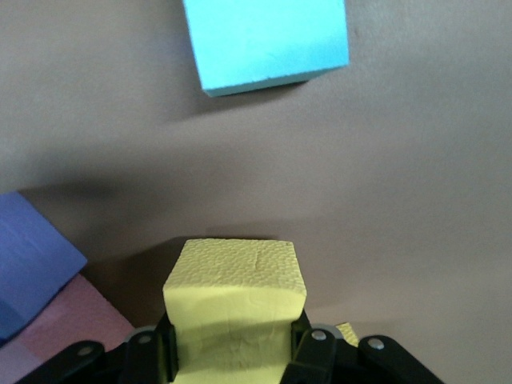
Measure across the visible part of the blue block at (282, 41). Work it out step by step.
Physical size ≈ 5.9 cm
Opposite edges: (192, 49), (347, 36)
Size in the image = √((347 - 192)² + (49 - 36)²) = 156 px
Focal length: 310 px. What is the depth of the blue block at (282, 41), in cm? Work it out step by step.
Distance from the camera = focal length × physical size / size in the image = 310 × 5.9 / 156 = 11.7 cm
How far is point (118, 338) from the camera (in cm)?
18.6
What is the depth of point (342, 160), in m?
0.192
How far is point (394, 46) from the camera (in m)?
0.176
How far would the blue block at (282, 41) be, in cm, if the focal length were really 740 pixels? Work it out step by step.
Distance from the camera = focal length × physical size / size in the image = 740 × 5.9 / 156 = 28.0 cm
